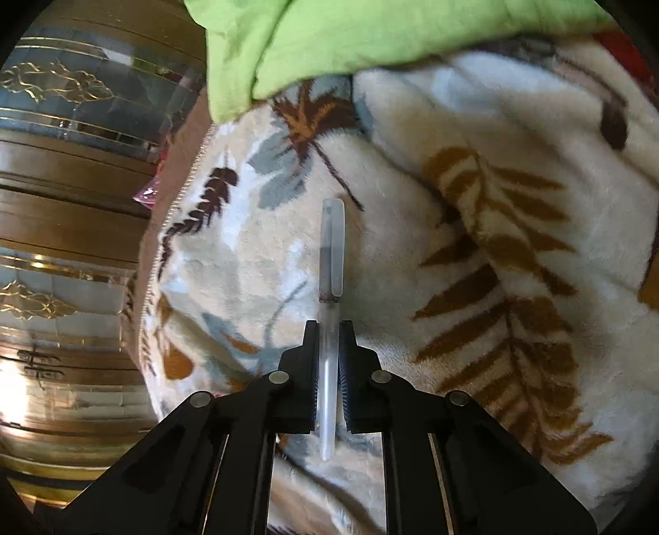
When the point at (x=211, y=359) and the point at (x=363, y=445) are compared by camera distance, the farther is the point at (x=211, y=359).
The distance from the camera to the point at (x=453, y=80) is 9.5 cm.
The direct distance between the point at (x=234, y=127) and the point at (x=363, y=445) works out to 29.1 cm.
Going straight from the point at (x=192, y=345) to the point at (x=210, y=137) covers 24.1 cm.
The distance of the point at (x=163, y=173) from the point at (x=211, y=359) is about 33.4 cm.
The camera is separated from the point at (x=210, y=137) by 26.1 cm.
